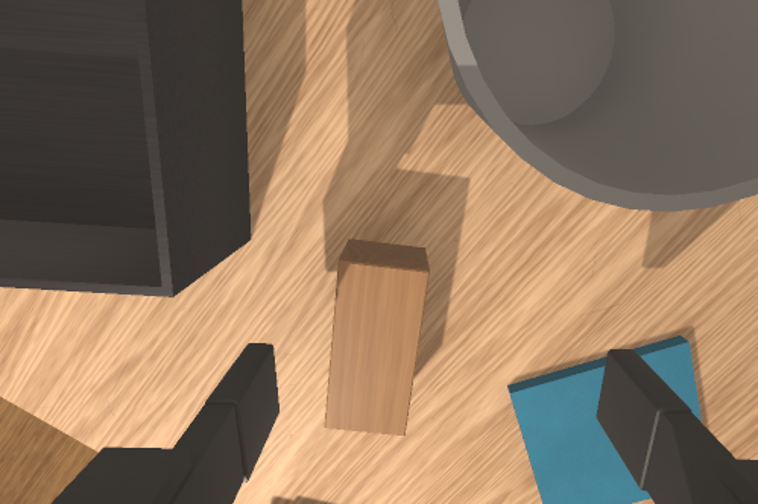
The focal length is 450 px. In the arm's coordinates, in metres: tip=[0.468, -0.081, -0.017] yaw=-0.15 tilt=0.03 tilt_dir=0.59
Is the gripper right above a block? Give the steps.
Block: pixel (375, 336)
Where the gripper would land: (429, 323)
Offset right in the picture ≈ -0.022 m
Offset up in the picture ≈ 0.009 m, after correcting for the viewing angle (in raw pixels, the point is below the landing spot)
Picture right, in the arm's axes = (cos(yaw), sin(yaw)) = (cos(-0.15), sin(-0.15)) = (0.989, -0.149)
Picture up, in the arm's axes = (-sin(yaw), cos(yaw)) = (0.149, 0.989)
Move = offset right × picture right + offset up × picture up = -0.022 × (0.989, -0.149) + 0.009 × (0.149, 0.989) = (-0.020, 0.012) m
Target = tip + move = (0.468, -0.081) + (-0.020, 0.012) = (0.448, -0.069) m
Length of the move = √((-0.020)² + 0.012²) = 0.023 m
Lined up (within 0.02 m)? 0.023 ≥ 0.02, so no
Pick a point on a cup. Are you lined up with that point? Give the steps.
Cup: pixel (669, 41)
Where the gripper would land: (429, 323)
Offset right in the picture ≈ 0.064 m
Offset up in the picture ≈ 0.105 m
Picture right, in the arm's axes = (cos(yaw), sin(yaw)) = (cos(-0.15), sin(-0.15)) = (0.989, -0.149)
Picture up, in the arm's axes = (-sin(yaw), cos(yaw)) = (0.149, 0.989)
Move = offset right × picture right + offset up × picture up = 0.064 × (0.989, -0.149) + 0.105 × (0.149, 0.989) = (0.079, 0.094) m
Target = tip + move = (0.468, -0.081) + (0.079, 0.094) = (0.547, 0.013) m
Length of the move = √(0.079² + 0.094²) = 0.123 m
Lined up (within 0.02 m)? 0.123 ≥ 0.02, so no
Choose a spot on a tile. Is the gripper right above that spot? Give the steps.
Tile: pixel (576, 437)
Where the gripper would land: (429, 323)
Offset right in the picture ≈ 0.068 m
Offset up in the picture ≈ -0.053 m
Picture right, in the arm's axes = (cos(yaw), sin(yaw)) = (cos(-0.15), sin(-0.15)) = (0.989, -0.149)
Picture up, in the arm's axes = (-sin(yaw), cos(yaw)) = (0.149, 0.989)
Move = offset right × picture right + offset up × picture up = 0.068 × (0.989, -0.149) + (-0.053) × (0.149, 0.989) = (0.059, -0.063) m
Target = tip + move = (0.468, -0.081) + (0.059, -0.063) = (0.527, -0.144) m
Length of the move = √(0.059² + (-0.063)²) = 0.086 m
Lined up (within 0.02 m)? 0.086 ≥ 0.02, so no
